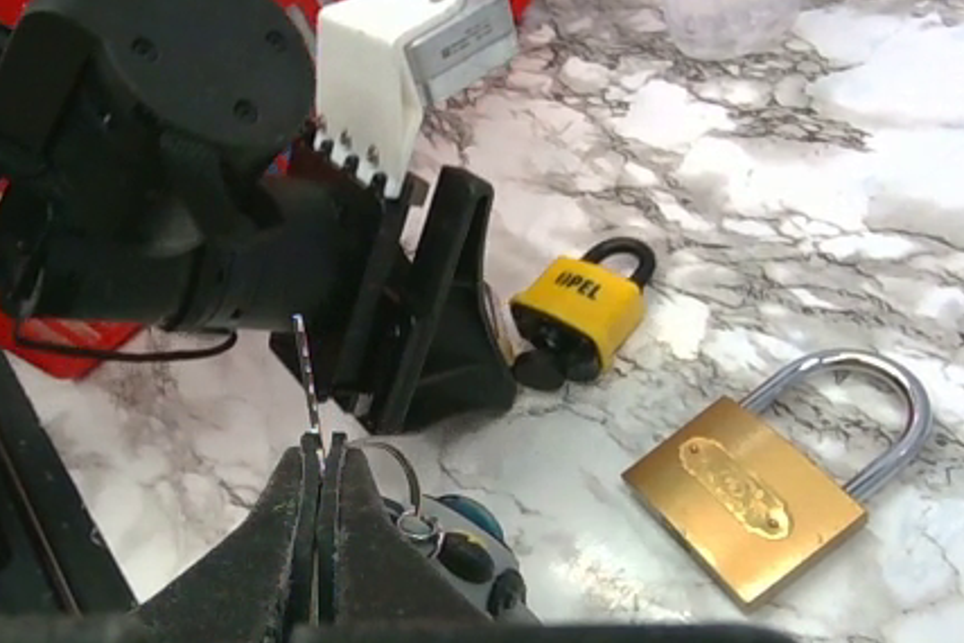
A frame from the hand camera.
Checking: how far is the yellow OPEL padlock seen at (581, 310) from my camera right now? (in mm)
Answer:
366 millimetres.
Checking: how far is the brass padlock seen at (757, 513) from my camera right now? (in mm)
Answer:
299 millimetres.
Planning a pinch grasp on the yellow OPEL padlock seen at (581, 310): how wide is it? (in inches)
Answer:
About 1.8 inches across.
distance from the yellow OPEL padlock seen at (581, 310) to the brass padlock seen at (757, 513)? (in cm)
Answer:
approx 10.8 centimetres
